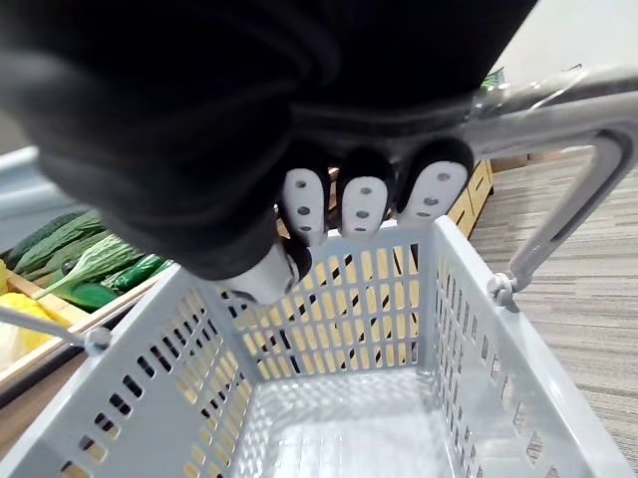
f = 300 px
Tell me the distance from the viewpoint to the basket handle at (558, 111). Use cm. Roughly is fine. Leave out the unit.

6

Where along the depth axis is the spot at pixel (391, 196), counting from the camera (cm)? Roughly is fine. Leave out the unit.

8

Which one is closer up, the spot at pixel (487, 306) or the spot at pixel (251, 297)?

spot at pixel (251, 297)

Roughly how far is the spot at pixel (478, 282) from the basket handle at (558, 111) in the actual scene (cm)? Roughly is fine. Leave out the unit.

11

Work out how far the spot at pixel (426, 346) is from the camera's viewpoint. Use cm. Roughly is fine. Leave out the unit.

33

Give me the range from the camera to the spot at pixel (367, 117). Use cm. Roughly is fine. Leave out the unit.

7

what is distance of the spot at pixel (103, 136) to the camera
Use cm. Roughly is fine. Leave out the unit.

5

Does the spot at pixel (478, 282) fall at a range of less than 10 cm from the camera? Yes or no?

no

